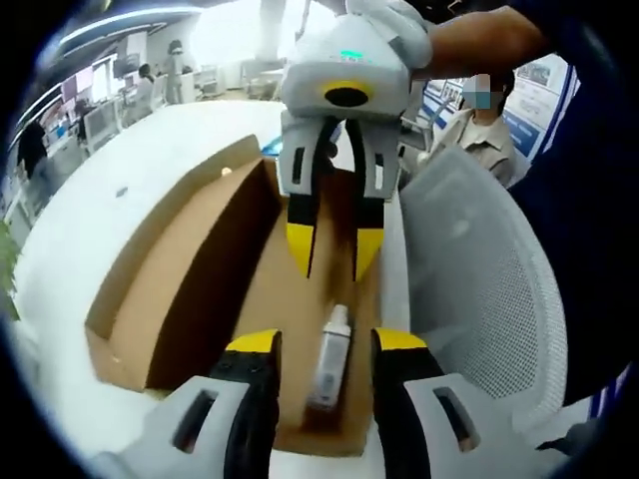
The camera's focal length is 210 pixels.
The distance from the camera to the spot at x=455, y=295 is 23 cm.
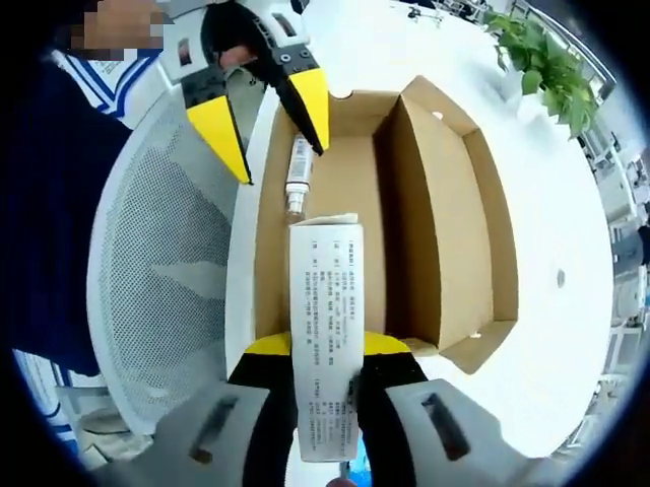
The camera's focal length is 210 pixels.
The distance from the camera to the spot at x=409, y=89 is 21 cm.
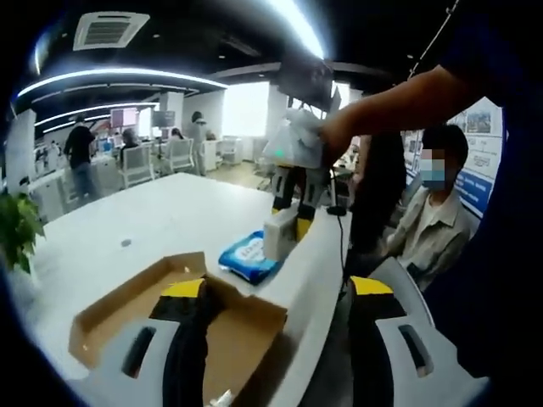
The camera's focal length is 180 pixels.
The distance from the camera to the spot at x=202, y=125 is 314 cm.
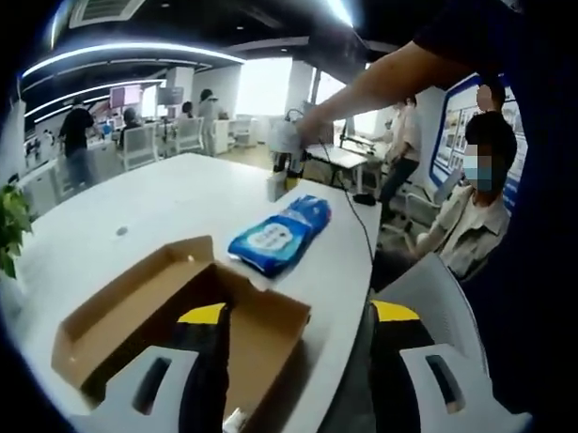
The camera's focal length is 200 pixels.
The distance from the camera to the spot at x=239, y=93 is 474 cm.
